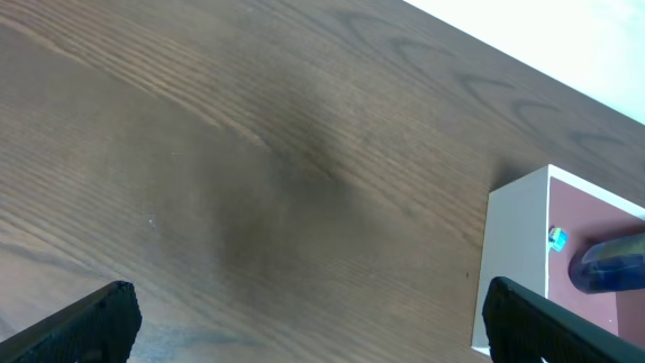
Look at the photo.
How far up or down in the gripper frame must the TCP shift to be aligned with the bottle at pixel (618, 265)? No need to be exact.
Down: 0.18 metres.
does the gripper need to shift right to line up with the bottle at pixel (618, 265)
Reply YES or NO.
YES.
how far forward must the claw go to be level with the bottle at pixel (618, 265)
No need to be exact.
0.22 metres.
